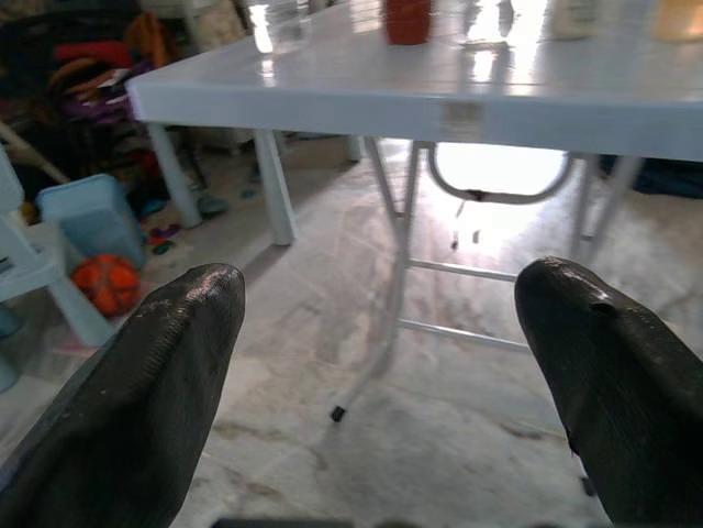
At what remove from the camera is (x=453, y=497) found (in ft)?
2.75

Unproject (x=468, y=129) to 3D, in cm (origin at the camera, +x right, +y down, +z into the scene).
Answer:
(9.5, -11.3, 37.7)

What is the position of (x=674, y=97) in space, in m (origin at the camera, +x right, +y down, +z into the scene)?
(0.223, -0.116, 0.314)

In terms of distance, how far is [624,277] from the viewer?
1.26 metres

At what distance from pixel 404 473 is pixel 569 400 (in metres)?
0.89

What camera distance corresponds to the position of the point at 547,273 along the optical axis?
0.303 ft

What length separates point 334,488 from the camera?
2.866 feet

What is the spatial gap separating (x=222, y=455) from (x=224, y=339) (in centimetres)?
98.3

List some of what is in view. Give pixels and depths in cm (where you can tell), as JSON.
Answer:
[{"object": "orange ball", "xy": [105, 282], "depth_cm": 123.8}, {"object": "bottle", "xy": [406, 19], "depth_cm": 50.7}, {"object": "clear container", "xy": [275, 23]}, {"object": "grey marbled floor", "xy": [439, 419], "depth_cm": 96.0}, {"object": "white desk", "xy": [439, 103], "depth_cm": 37.1}, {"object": "blue box", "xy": [95, 216]}]

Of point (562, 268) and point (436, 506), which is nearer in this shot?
point (562, 268)

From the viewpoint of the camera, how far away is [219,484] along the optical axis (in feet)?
2.97

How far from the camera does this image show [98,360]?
6.3 centimetres

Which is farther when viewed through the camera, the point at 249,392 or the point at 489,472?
the point at 249,392

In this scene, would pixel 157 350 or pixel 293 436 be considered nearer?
pixel 157 350

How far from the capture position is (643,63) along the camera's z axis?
37.7 cm

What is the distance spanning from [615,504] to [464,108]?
0.34 metres

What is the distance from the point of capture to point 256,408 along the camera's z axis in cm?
103.3
